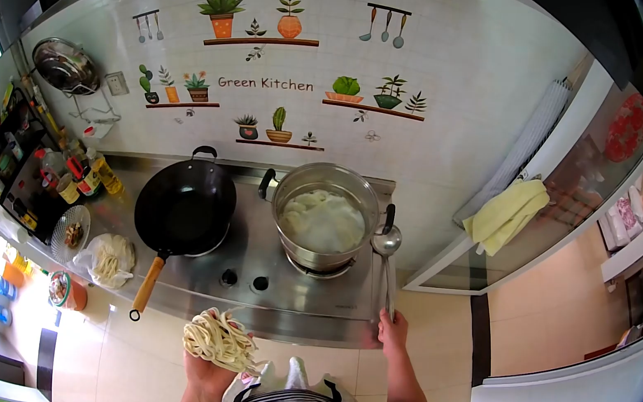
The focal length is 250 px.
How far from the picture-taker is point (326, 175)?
688 millimetres

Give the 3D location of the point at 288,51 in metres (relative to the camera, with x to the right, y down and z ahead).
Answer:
(-0.074, -0.344, 0.509)

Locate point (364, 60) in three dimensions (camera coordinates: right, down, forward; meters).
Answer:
(0.103, -0.325, 0.517)

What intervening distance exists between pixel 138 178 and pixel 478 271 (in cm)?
240.7

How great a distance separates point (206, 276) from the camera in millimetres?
664

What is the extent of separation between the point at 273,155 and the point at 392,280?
53.3cm

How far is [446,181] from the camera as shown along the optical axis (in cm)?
83.7

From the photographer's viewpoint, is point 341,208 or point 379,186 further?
point 379,186

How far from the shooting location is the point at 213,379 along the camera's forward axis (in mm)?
286

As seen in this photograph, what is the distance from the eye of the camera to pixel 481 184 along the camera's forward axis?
0.785 metres

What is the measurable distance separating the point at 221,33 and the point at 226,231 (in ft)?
1.763

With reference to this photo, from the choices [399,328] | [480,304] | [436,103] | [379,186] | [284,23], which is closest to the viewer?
[284,23]

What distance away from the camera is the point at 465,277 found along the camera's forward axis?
153.4 cm

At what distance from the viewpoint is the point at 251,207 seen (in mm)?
883

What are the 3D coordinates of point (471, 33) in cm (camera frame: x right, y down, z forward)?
(35.4, -38.9, 41.4)

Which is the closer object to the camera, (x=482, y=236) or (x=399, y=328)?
(x=399, y=328)

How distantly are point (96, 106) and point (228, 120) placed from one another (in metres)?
0.575

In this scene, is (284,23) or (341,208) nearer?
(284,23)

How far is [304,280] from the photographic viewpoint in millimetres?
795

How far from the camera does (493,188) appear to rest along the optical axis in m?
0.725

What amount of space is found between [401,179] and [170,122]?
794mm

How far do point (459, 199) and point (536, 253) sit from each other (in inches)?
35.69

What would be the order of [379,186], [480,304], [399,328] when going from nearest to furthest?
1. [399,328]
2. [379,186]
3. [480,304]
